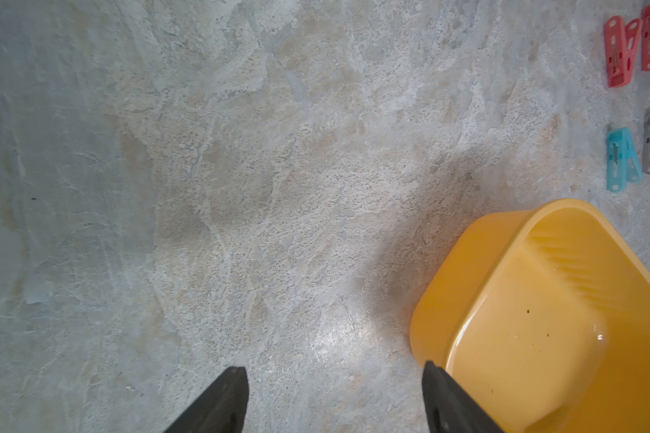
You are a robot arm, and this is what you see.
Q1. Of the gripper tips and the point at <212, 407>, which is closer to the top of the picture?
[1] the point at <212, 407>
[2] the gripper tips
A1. [2]

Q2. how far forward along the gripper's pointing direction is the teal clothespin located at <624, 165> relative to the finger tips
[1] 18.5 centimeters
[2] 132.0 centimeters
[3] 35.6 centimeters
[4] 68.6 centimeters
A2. [1]

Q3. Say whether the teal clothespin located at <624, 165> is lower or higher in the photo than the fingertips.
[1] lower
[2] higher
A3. [2]

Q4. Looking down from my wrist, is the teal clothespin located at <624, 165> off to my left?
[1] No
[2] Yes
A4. [1]

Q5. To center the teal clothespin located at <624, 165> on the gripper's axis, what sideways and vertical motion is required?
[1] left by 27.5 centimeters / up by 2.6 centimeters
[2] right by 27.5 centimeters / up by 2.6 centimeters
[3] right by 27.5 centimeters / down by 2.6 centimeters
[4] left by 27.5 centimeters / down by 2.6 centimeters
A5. [2]

